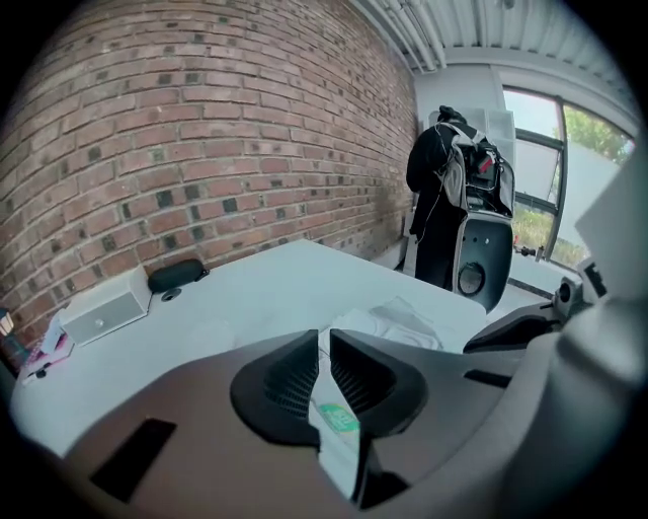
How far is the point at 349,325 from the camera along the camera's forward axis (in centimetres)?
19.5

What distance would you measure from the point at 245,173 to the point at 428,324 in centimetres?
56.7

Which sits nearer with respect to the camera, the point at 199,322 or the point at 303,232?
the point at 199,322

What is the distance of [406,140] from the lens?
1.210 m

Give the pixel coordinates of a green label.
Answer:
[336, 417]

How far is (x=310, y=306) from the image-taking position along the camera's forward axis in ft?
0.874

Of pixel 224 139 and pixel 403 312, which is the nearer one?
pixel 403 312

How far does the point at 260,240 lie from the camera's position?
1.706 ft

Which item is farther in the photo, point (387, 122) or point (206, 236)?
point (387, 122)

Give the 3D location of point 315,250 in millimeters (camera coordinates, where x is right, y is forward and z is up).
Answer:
(-25, 501, 21)

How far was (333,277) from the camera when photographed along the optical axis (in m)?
0.353

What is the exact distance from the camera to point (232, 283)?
33.7 cm

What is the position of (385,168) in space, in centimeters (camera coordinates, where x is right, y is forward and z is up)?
(47.5, 102.3, 67.6)

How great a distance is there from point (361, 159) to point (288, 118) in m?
0.512

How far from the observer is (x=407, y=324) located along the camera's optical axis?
6.80 inches

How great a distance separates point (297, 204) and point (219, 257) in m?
0.347

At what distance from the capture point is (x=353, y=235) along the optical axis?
3.100 ft

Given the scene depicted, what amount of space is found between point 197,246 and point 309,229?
435 mm
